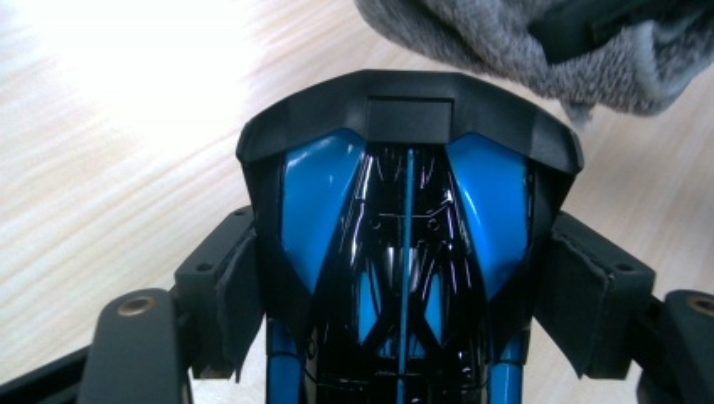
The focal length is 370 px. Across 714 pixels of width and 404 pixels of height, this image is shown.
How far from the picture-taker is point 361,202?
75 mm

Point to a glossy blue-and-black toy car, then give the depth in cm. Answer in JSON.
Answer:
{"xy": [408, 244], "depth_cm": 7.5}

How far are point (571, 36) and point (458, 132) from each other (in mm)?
99

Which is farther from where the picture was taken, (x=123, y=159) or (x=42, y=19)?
(x=42, y=19)

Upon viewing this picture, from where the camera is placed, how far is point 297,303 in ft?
0.261

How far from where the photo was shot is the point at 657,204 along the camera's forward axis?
0.234m

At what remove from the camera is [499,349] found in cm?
7.7

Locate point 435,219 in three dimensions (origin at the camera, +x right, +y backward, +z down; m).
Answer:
(0.016, -0.074, 0.004)

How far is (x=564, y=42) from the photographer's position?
0.440 ft

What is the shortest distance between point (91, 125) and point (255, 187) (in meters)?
0.210

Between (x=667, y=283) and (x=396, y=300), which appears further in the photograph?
(x=667, y=283)

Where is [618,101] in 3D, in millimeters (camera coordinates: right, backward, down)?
(97, -132, -37)

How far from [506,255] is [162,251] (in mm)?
174

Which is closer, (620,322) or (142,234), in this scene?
(620,322)

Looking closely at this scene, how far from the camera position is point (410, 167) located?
2.84 inches

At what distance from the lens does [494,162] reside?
7.2cm

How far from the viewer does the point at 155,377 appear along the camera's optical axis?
48mm

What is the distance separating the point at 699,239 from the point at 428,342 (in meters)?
0.245
